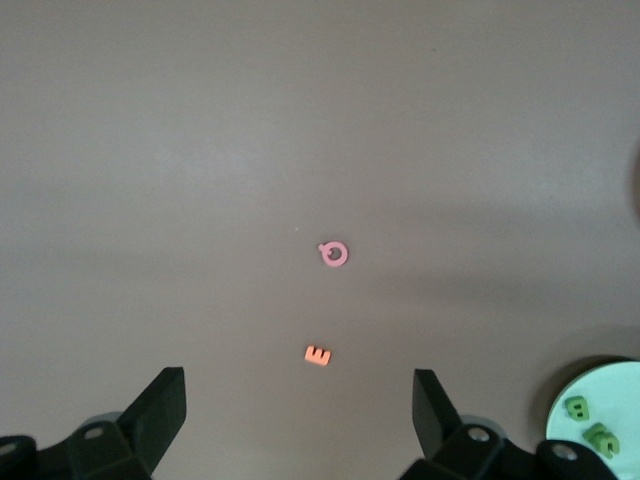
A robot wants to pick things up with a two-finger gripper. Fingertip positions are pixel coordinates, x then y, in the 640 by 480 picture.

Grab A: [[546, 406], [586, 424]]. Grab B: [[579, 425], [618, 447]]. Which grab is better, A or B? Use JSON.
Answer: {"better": "B", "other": "misses"}

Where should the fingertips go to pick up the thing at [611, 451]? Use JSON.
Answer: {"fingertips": [[596, 451], [610, 424]]}

